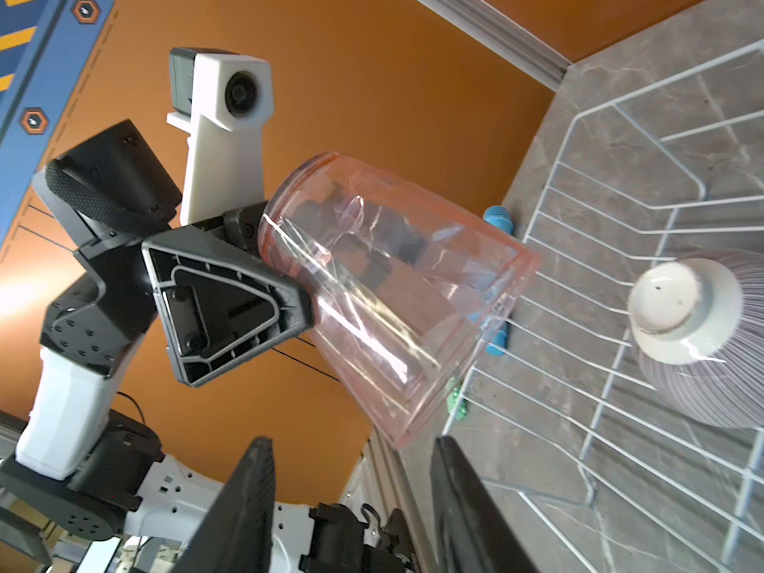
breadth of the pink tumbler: 3.6 inches.
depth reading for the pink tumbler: 5.0 inches.
